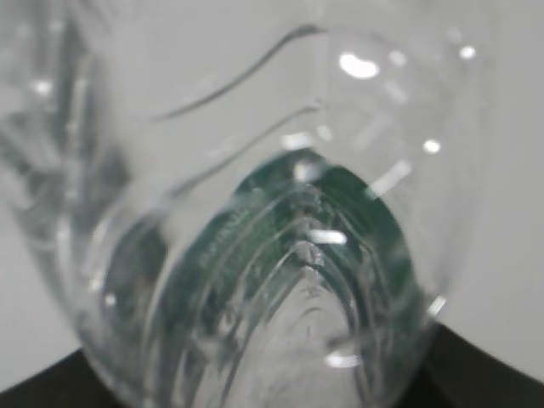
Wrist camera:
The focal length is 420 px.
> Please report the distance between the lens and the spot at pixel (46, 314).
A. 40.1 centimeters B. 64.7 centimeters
A
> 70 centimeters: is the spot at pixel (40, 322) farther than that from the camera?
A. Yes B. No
B
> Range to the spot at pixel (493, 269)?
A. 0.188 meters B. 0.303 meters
B
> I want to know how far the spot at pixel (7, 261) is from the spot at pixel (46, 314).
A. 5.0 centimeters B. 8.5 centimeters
B
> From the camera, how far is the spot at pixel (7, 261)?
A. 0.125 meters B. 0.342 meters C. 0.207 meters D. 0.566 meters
B
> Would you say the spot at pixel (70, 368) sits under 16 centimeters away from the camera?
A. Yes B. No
A
